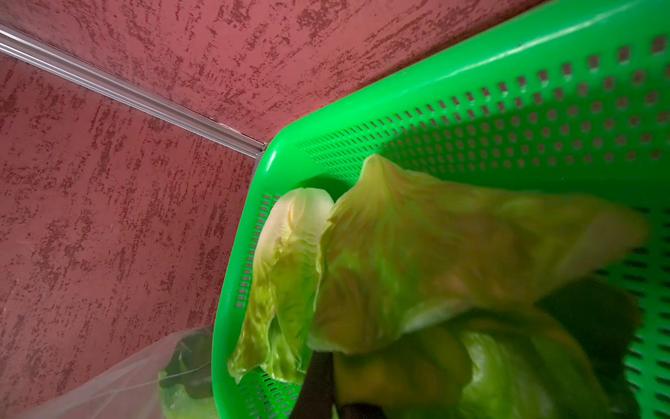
Is point x=577, y=141 located more distant from the camera compared to point x=232, y=20? True or false? False.
Camera-to-point x=411, y=129 range (inches)? Tell me briefly. 6.4 inches or so.
Is point x=322, y=28 more than 17 inches from where the picture was taken? True or false? False.
Is point x=128, y=146 nearer to the camera than point x=228, y=218, or the other way round? Tell me briefly. Looks like point x=128, y=146.
Along the viewing direction, how far away is point x=60, y=72 (inches)? Answer in a sentence. The depth is 16.5 inches.
If I drew a straight line from point x=232, y=20 to point x=228, y=218, how long would it be (inches)? Tell me briefly. Roughly 17.2 inches in a straight line.
